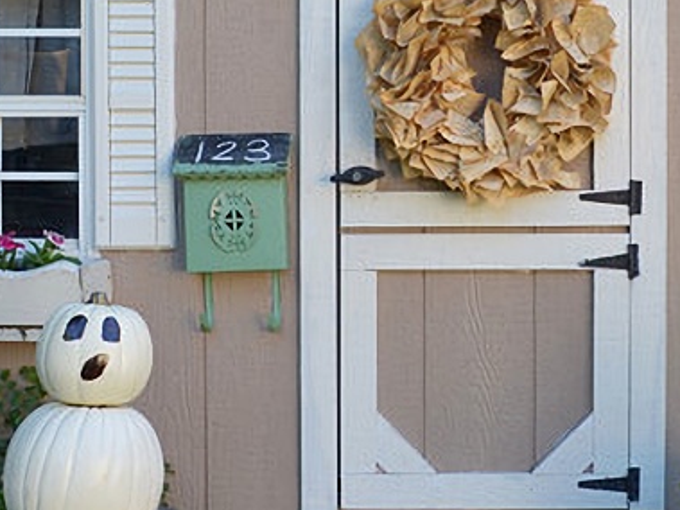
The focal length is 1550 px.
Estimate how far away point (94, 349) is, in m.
4.332
